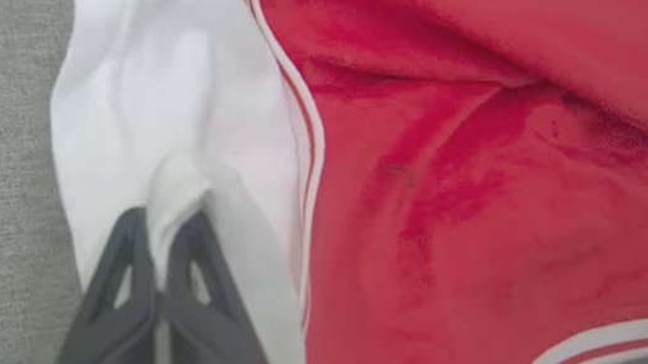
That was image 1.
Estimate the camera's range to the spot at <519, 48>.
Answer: 258 millimetres.
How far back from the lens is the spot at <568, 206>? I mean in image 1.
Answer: 257 millimetres.
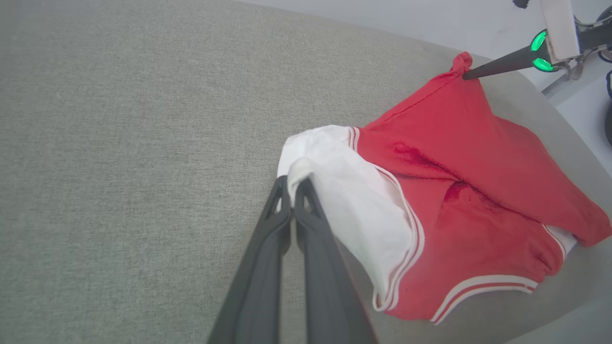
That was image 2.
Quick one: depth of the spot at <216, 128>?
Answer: 222 millimetres.
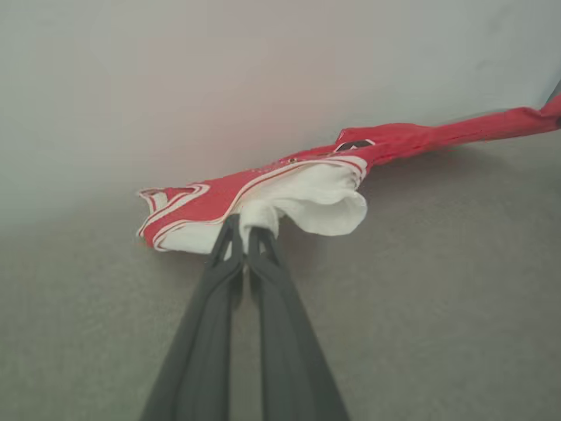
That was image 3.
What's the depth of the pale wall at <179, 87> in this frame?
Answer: 392 millimetres.
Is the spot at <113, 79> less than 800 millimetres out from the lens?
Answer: Yep.
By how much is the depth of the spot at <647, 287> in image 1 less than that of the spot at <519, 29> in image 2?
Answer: 436 millimetres.
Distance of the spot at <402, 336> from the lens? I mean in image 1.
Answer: 204 millimetres.
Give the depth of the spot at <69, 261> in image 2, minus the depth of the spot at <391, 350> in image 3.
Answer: -50 millimetres.
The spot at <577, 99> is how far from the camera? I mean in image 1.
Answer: 281 millimetres.
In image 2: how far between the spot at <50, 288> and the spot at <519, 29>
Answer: 1127 millimetres.
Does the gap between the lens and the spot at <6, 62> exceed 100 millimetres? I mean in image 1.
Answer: Yep.
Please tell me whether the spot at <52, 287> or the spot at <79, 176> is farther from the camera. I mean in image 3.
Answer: The spot at <79, 176>.
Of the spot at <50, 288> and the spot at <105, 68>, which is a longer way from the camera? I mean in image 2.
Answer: The spot at <105, 68>.
